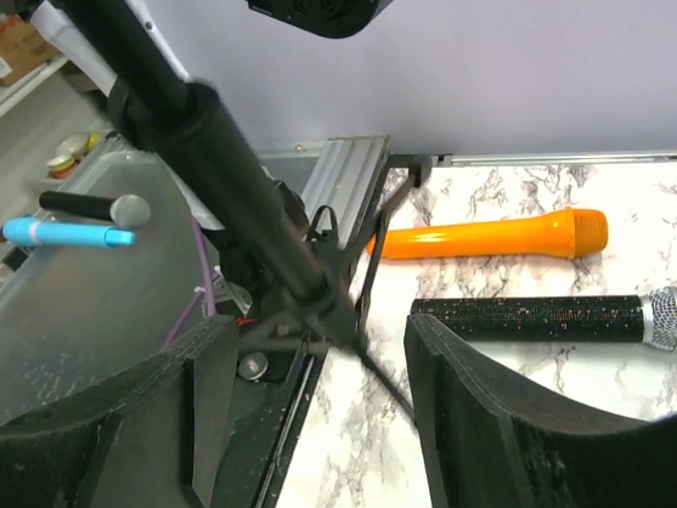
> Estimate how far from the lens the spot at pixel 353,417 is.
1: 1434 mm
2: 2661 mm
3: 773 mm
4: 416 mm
4
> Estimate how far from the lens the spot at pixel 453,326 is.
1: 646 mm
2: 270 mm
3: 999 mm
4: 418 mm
4
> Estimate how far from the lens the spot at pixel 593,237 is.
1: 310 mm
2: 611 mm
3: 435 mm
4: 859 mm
3
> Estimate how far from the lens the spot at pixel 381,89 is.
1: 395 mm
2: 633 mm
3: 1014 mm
2
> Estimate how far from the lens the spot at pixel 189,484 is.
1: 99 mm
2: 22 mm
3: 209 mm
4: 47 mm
1
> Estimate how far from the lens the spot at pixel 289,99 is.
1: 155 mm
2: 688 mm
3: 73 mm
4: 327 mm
2
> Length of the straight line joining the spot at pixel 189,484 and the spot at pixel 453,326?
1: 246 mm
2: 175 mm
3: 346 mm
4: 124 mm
3
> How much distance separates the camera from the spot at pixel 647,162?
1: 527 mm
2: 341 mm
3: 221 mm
1
